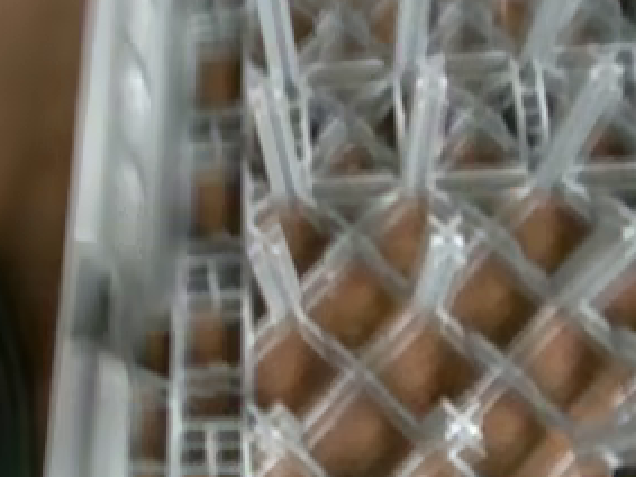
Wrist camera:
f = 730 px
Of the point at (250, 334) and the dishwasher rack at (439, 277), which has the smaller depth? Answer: dishwasher rack at (439, 277)
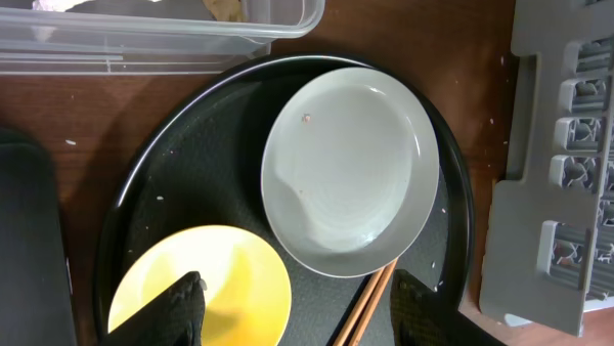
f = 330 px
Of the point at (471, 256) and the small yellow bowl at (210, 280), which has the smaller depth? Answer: small yellow bowl at (210, 280)
